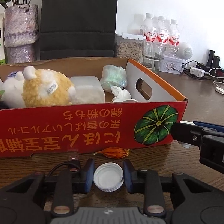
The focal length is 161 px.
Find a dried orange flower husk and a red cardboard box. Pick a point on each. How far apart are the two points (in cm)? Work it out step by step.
Dried orange flower husk: at (115, 152), depth ≈ 18.8 cm
Red cardboard box: at (59, 132), depth ≈ 16.4 cm
Difference across the image ≈ 6.5 cm
Depth difference = 18.8 - 16.4 = 2.4 cm
Straight-line distance = sqrt(difference across the image^2 + depth difference^2) = sqrt(6.5^2 + 2.4^2) = 6.9 cm
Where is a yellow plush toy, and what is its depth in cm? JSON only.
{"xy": [46, 89], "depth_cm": 14.2}
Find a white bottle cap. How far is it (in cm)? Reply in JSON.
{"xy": [108, 179], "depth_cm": 13.2}
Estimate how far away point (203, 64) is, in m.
0.681
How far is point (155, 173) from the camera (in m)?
0.096
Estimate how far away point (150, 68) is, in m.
0.532
